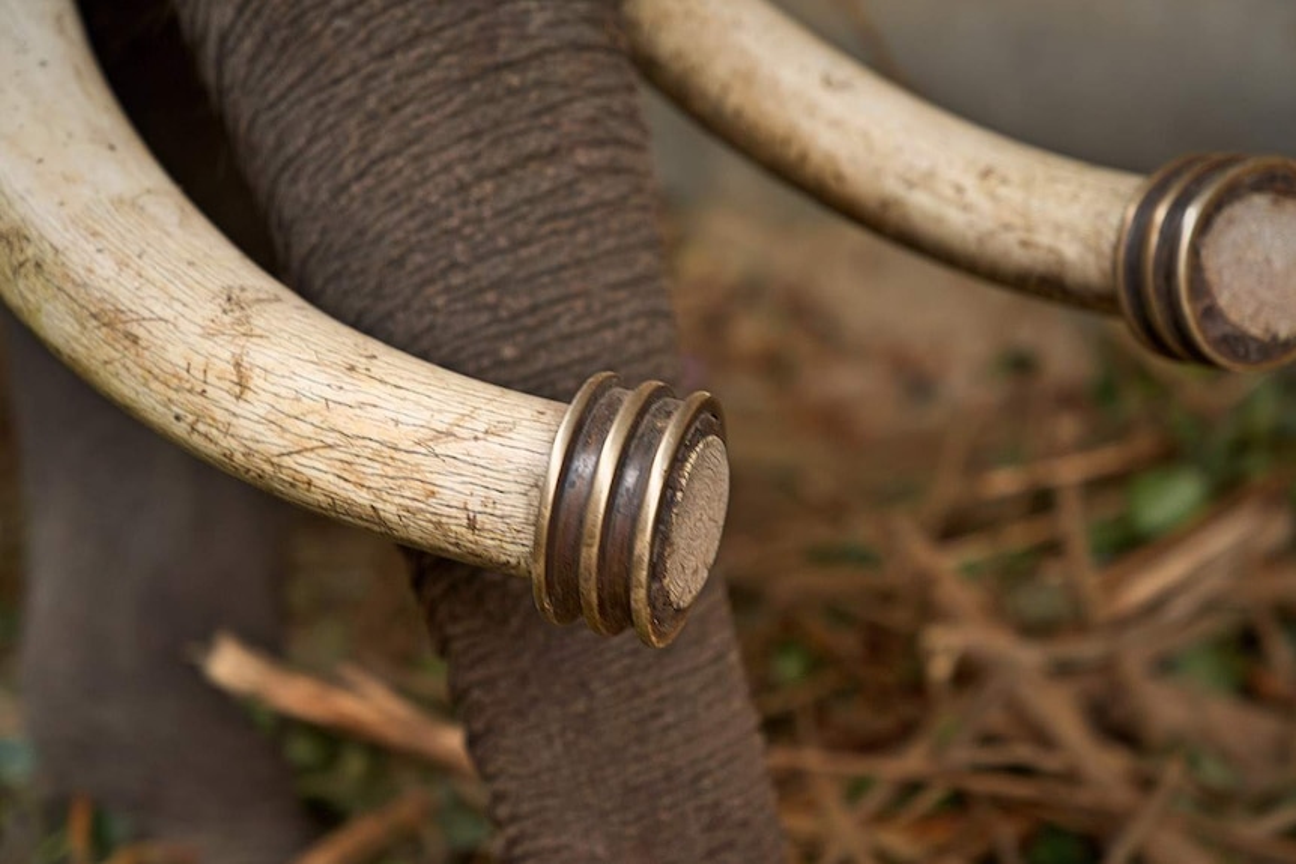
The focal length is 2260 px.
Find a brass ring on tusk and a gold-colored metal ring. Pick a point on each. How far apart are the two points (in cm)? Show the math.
Brass ring on tusk: pixel (632, 508), depth ≈ 90.3 cm
Gold-colored metal ring: pixel (552, 493), depth ≈ 90.6 cm
Gap in the image plane ≈ 3.3 cm
Depth gap = 90.6 − 90.3 = 0.3 cm
Straight-line distance = √(gap in the image plane² + depth gap²) = √(3.3² + 0.3²) = 3.3 cm
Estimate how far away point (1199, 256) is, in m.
1.151
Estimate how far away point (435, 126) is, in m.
1.133
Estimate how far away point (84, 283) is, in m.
1.033
